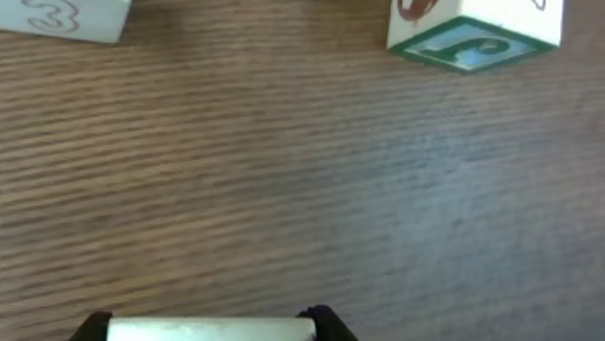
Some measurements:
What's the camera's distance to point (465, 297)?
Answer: 16cm
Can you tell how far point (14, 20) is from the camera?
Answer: 10cm
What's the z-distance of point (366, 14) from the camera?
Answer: 15cm
